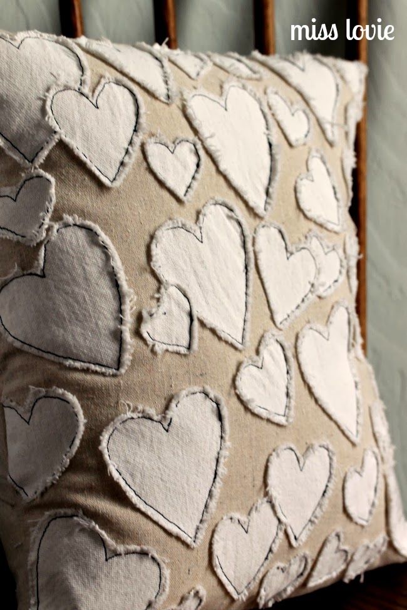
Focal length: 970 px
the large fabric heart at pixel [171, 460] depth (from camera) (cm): 71.9
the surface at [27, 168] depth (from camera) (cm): 70.8
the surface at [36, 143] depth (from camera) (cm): 70.5
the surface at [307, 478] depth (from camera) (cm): 78.8
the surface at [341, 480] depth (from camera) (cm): 81.2
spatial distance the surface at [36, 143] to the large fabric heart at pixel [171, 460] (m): 0.252
